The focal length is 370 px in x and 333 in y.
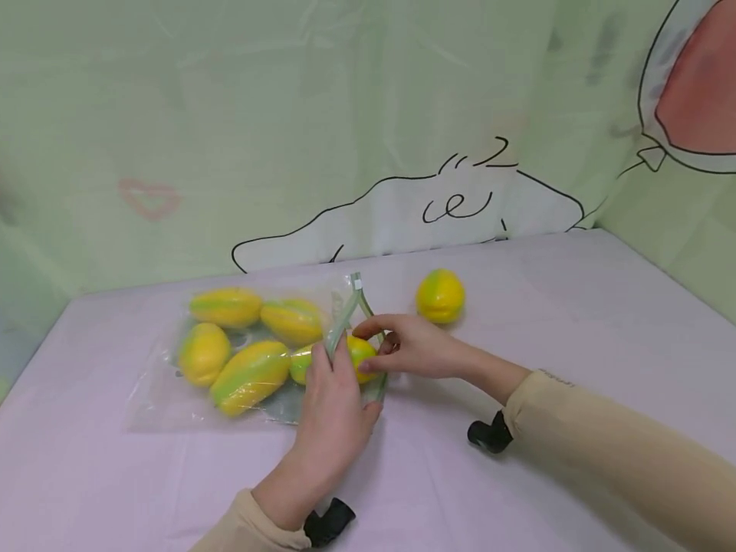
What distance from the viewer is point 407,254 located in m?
0.704

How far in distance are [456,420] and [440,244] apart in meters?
0.365

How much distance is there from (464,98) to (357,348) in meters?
0.372

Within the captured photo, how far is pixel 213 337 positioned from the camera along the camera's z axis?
0.472 m

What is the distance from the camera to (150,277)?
2.002 feet

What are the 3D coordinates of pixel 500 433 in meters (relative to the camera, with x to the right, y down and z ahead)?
(0.128, 0.171, 0.371)

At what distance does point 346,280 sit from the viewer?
1.573 feet

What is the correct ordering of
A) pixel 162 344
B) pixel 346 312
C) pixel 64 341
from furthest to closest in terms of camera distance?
pixel 64 341 > pixel 162 344 > pixel 346 312

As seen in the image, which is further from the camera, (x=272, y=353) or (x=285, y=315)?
(x=285, y=315)

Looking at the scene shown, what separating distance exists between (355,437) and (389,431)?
0.109 meters

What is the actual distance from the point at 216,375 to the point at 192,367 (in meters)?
0.033

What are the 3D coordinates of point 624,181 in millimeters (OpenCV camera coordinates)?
(445, -182, 683)

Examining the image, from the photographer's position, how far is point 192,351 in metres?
0.452

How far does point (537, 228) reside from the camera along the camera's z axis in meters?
0.723

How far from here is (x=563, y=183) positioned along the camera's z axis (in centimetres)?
65.0

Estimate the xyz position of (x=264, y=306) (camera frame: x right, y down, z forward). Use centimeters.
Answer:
(-15.1, 4.9, 52.0)

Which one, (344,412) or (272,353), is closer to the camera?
(344,412)

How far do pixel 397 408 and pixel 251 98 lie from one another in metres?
0.449

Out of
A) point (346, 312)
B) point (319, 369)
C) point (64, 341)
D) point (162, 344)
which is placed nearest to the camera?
point (319, 369)

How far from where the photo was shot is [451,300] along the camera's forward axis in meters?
0.518

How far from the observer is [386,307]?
0.695 m

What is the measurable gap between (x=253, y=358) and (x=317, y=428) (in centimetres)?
16.0
